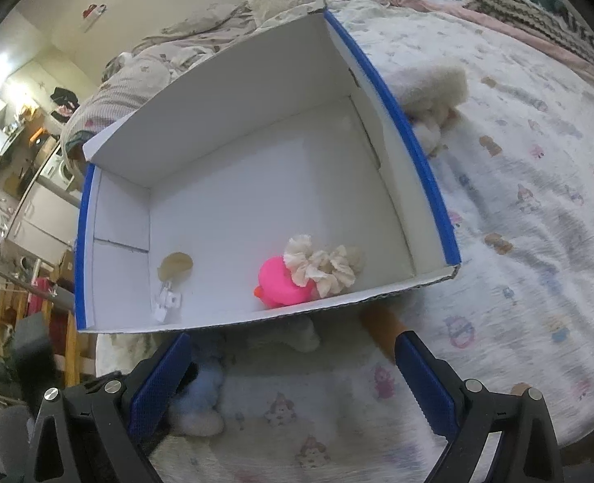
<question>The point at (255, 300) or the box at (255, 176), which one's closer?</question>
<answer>The point at (255, 300)</answer>
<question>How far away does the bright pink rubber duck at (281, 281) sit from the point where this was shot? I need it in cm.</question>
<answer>20.2 cm</answer>
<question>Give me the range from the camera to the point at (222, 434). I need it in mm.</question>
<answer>183 mm</answer>
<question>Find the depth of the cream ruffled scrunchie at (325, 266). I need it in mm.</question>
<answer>200 mm</answer>
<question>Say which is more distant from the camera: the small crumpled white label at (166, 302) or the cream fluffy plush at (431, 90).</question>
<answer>The small crumpled white label</answer>
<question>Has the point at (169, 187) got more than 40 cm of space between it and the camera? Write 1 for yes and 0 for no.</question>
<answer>0</answer>
